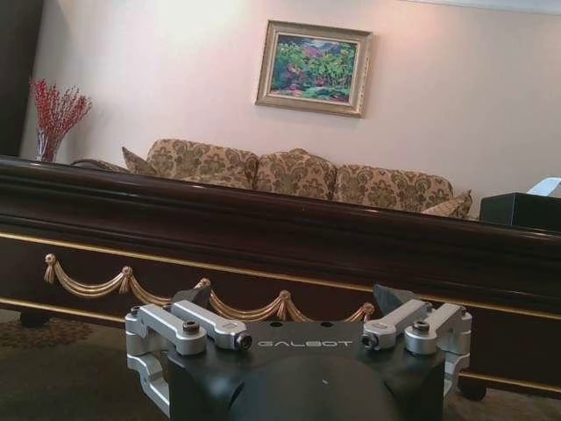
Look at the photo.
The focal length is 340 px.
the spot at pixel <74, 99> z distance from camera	2.57 m
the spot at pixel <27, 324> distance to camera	1.16 m
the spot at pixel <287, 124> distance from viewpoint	2.54 m
